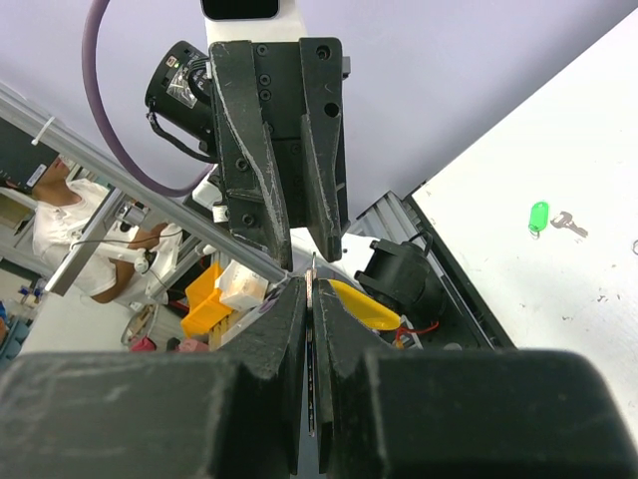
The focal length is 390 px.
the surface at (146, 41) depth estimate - 22 inches
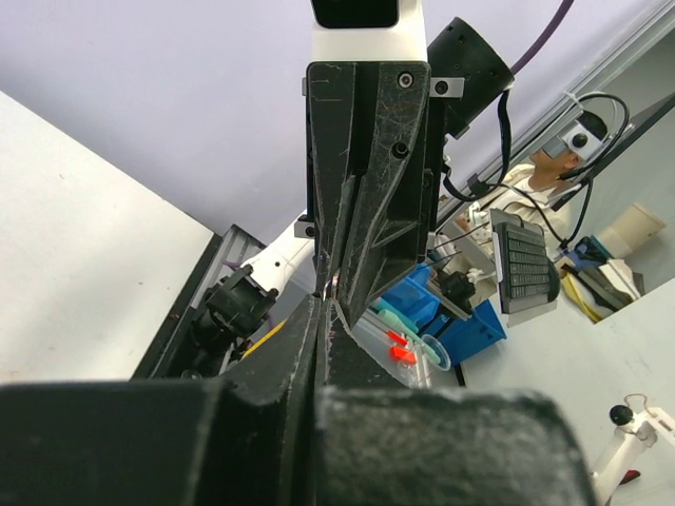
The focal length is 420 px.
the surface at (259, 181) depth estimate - 32 inches
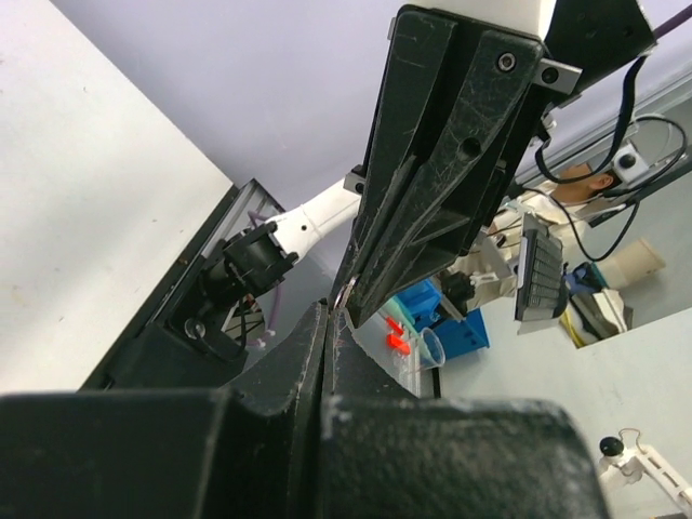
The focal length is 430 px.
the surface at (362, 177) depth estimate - 9 inches
